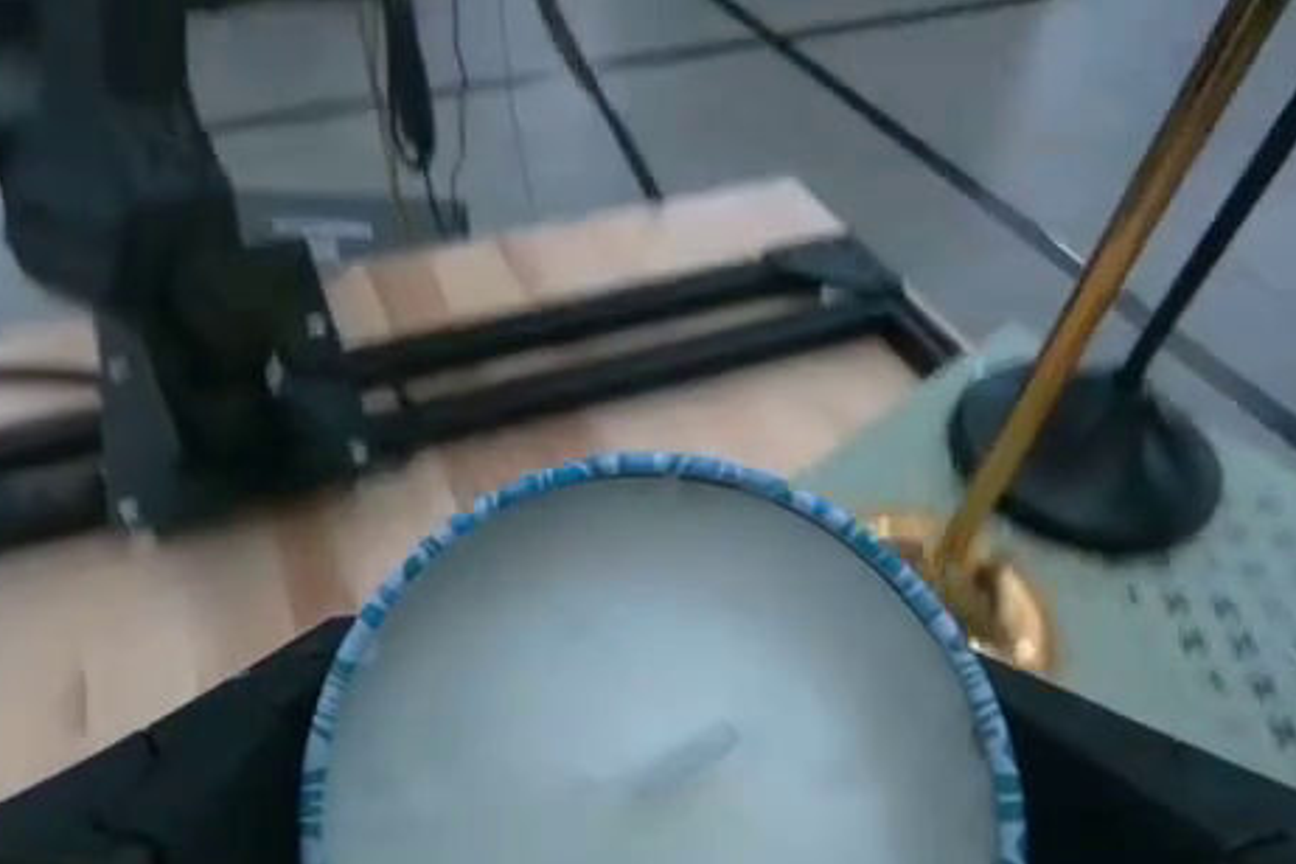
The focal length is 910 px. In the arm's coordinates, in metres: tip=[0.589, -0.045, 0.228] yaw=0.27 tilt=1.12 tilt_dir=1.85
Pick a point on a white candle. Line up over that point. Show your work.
White candle: at (660, 741)
Going straight down, the gripper lands at: (630, 659)
Error right in the image: about 0.001 m
Error up in the image: about -0.020 m
Image right, in the arm's axes = (cos(yaw), sin(yaw)) = (cos(0.27), sin(0.27)) = (0.964, 0.267)
Image up, in the arm's axes = (-sin(yaw), cos(yaw)) = (-0.267, 0.964)
Move = error right * image right + error up * image up = 0.001 * (0.964, 0.267) + (-0.020) * (-0.267, 0.964) = (0.006, -0.019) m
New position = tip + move = (0.589, -0.045) + (0.006, -0.019) = (0.595, -0.064) m
Length of the move = sqrt(0.006^2 + (-0.019)^2) = 0.01992 m
Already lined up (within 0.02 m)? 0.01992 < 0.02, so yes
